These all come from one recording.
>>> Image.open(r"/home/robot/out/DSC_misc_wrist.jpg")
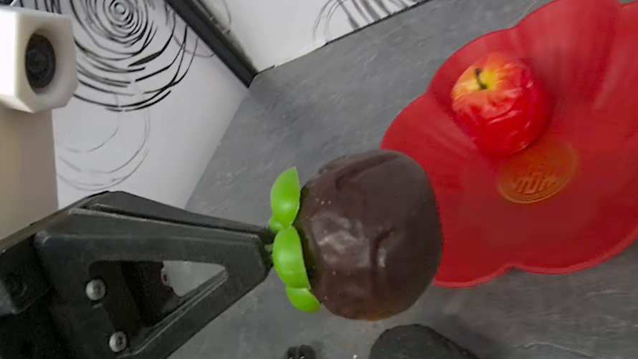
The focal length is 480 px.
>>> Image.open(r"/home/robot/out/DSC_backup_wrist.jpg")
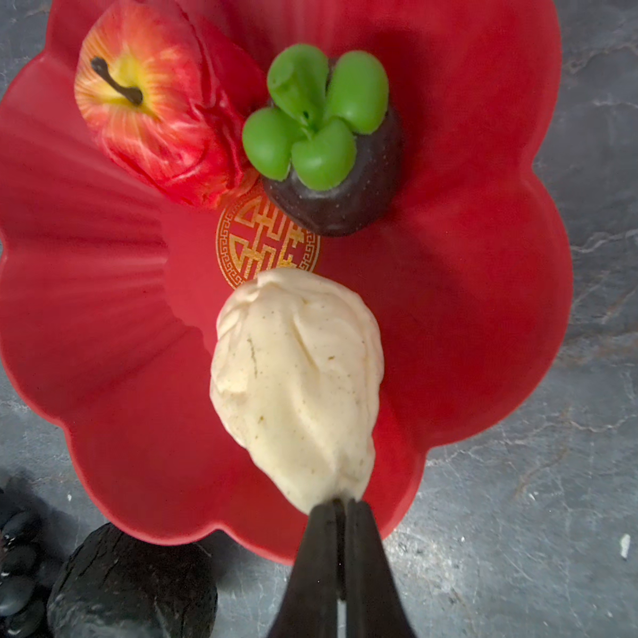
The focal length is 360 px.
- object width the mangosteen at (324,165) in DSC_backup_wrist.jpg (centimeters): 5.6
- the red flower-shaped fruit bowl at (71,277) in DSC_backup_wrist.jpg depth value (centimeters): 18.6
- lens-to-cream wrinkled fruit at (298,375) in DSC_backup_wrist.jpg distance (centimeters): 10.5
